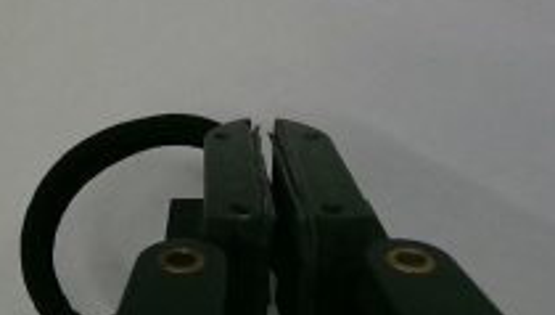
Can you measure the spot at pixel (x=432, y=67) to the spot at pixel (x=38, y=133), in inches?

Approx. 3.8 in.

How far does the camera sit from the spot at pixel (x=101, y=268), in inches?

Approx. 4.7 in.

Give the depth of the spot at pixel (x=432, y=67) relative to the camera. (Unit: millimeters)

Approx. 135 mm.

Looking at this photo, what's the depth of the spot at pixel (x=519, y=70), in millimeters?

Approx. 133 mm.

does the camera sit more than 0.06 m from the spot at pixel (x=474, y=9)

Yes.

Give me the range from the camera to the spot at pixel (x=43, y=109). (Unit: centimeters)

Approx. 14.0 cm.

